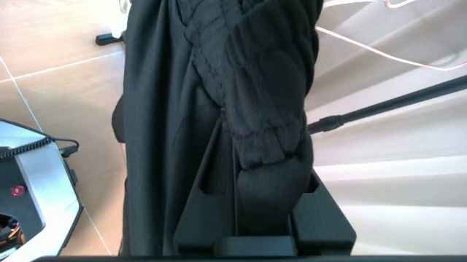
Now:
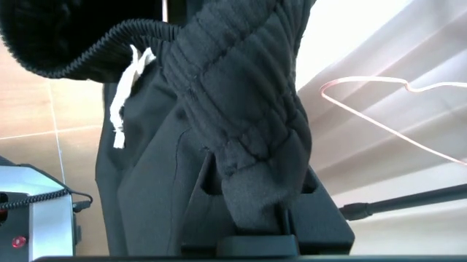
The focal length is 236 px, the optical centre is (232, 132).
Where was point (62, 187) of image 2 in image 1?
[43, 136]
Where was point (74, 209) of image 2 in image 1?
[63, 155]
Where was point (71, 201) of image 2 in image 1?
[57, 148]
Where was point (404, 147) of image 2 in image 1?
[375, 59]
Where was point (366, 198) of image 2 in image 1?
[339, 110]
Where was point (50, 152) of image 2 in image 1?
[13, 102]
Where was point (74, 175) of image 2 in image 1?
[50, 122]
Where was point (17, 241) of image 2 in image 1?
[16, 190]
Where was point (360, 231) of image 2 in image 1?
[332, 139]
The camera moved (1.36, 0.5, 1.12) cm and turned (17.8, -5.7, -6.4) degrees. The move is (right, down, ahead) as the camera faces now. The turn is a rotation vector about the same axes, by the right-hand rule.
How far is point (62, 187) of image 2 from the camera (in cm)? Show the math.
Same point in image 1: (43, 136)
Lens distortion: small
Corrected for the turn = (43, 136) rotated by (-17.8, 5.7, 6.4) degrees = (69, 189)
Disparity in x = 69 - 62 = 7 px, too small to triangulate
Estimated depth ~ 74.1 cm
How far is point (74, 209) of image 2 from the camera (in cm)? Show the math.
Same point in image 1: (63, 155)
Lens distortion: small
Corrected for the turn = (63, 155) rotated by (-17.8, 5.7, 6.4) degrees = (81, 211)
Disparity in x = 81 - 74 = 7 px, too small to triangulate
Estimated depth ~ 76.5 cm
